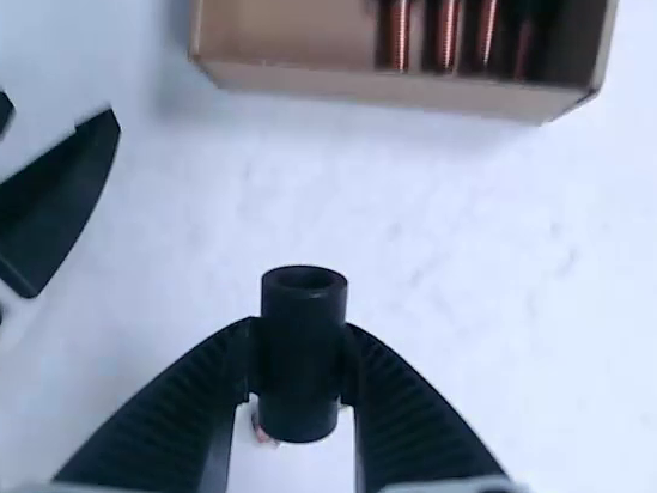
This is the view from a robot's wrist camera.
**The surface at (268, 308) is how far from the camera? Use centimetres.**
Maybe 12.8 centimetres.

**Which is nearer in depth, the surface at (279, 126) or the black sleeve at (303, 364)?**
The black sleeve at (303, 364), it seems.

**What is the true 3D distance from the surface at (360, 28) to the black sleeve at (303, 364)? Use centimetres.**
That's roughly 17.2 centimetres.

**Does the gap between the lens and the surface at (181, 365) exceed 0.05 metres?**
Yep

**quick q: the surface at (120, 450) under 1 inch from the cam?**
Nope

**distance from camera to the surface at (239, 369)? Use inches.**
Looks like 4.7 inches.

